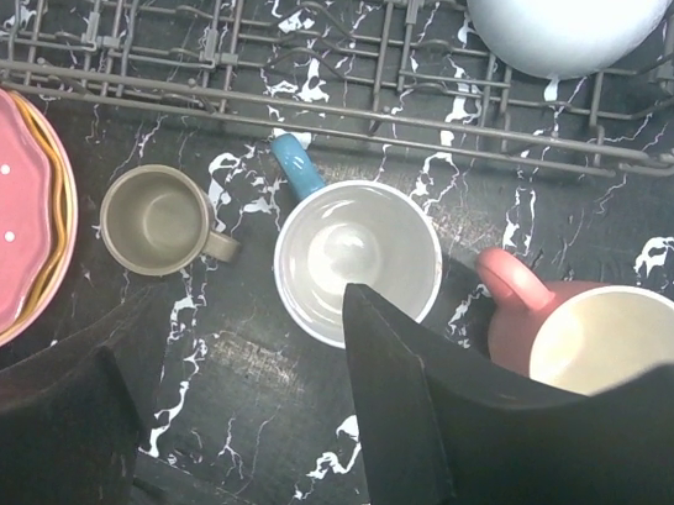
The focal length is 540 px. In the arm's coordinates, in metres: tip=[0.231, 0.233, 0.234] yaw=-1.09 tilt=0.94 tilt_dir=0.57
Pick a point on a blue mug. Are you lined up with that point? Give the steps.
Blue mug: pixel (358, 232)
Where the gripper would land, going straight down: (272, 275)
Error right in the picture: about 0.049 m
Error up in the picture: about 0.025 m
Picture right, in the arm's axes = (cos(yaw), sin(yaw)) = (cos(-1.09), sin(-1.09)) = (0.462, -0.887)
Picture up, in the arm's axes = (-sin(yaw), cos(yaw)) = (0.887, 0.462)
Move = error right * picture right + error up * picture up = 0.049 * (0.462, -0.887) + 0.025 * (0.887, 0.462) = (0.045, -0.032) m
Target = tip + move = (0.231, 0.233) + (0.045, -0.032) = (0.276, 0.201) m
Distance to move = sqrt(0.045^2 + (-0.032)^2) = 0.055 m
Lined up (within 0.02 m)? 0.055 >= 0.02, so no
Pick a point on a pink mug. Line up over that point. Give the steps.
Pink mug: pixel (579, 333)
Where the gripper would land, going straight down: (272, 275)
Error right in the picture: about 0.183 m
Error up in the picture: about -0.040 m
Picture right, in the arm's axes = (cos(yaw), sin(yaw)) = (cos(-1.09), sin(-1.09)) = (0.462, -0.887)
Picture up, in the arm's axes = (-sin(yaw), cos(yaw)) = (0.887, 0.462)
Move = error right * picture right + error up * picture up = 0.183 * (0.462, -0.887) + (-0.040) * (0.887, 0.462) = (0.049, -0.181) m
Target = tip + move = (0.231, 0.233) + (0.049, -0.181) = (0.280, 0.052) m
Distance to move = sqrt(0.049^2 + (-0.181)^2) = 0.188 m
Lined up to begin with (within 0.02 m)? 0.188 >= 0.02, so no
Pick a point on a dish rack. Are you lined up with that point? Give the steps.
Dish rack: pixel (252, 27)
Where the gripper would land, going straight down: (272, 275)
Error right in the picture: about -0.021 m
Error up in the picture: about 0.169 m
Picture right, in the arm's axes = (cos(yaw), sin(yaw)) = (cos(-1.09), sin(-1.09)) = (0.462, -0.887)
Picture up, in the arm's axes = (-sin(yaw), cos(yaw)) = (0.887, 0.462)
Move = error right * picture right + error up * picture up = -0.021 * (0.462, -0.887) + 0.169 * (0.887, 0.462) = (0.140, 0.097) m
Target = tip + move = (0.231, 0.233) + (0.140, 0.097) = (0.371, 0.330) m
Distance to move = sqrt(0.140^2 + 0.097^2) = 0.170 m
Lined up (within 0.02 m)? 0.170 >= 0.02, so no
